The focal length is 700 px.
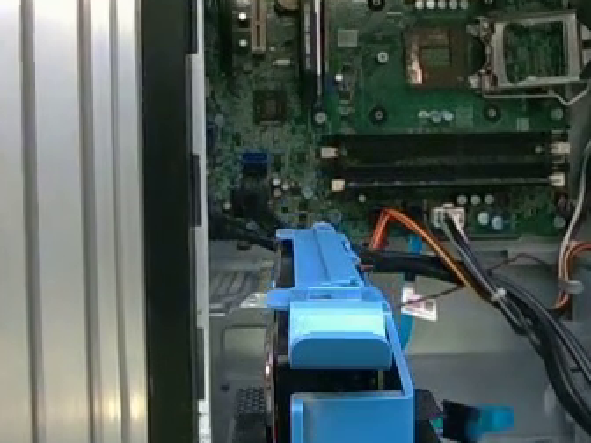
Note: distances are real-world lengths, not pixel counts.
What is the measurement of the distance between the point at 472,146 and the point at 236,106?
0.155m

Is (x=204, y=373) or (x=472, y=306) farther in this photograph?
(x=472, y=306)

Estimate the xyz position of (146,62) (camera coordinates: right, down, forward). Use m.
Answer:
(-0.064, -0.069, 0.296)

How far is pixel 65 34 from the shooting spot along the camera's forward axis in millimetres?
465

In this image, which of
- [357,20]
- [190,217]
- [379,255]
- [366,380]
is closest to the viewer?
[366,380]

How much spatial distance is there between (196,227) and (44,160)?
21.2 centimetres

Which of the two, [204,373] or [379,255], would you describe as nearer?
[204,373]

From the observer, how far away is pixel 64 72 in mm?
467

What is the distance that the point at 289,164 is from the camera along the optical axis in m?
0.455

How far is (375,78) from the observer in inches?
17.85

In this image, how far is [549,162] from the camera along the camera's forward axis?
0.450 m

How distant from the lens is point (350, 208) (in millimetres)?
452

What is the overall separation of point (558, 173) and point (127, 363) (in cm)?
31.0

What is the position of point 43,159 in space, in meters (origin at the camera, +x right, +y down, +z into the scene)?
(-0.172, -0.043, 0.471)

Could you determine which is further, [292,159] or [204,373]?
[292,159]

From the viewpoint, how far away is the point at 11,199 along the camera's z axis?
0.473 m

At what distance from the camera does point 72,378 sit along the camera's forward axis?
0.482 metres

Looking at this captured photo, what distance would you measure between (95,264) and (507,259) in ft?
0.906

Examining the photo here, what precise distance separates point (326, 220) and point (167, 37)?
19.5 cm

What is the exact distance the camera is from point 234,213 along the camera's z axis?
0.445 m

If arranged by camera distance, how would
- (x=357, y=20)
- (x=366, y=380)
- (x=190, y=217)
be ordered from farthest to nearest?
(x=357, y=20) → (x=190, y=217) → (x=366, y=380)

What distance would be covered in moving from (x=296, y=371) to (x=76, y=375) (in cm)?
39.0

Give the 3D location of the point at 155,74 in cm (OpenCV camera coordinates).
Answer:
(-6.0, -6.3, 29.6)
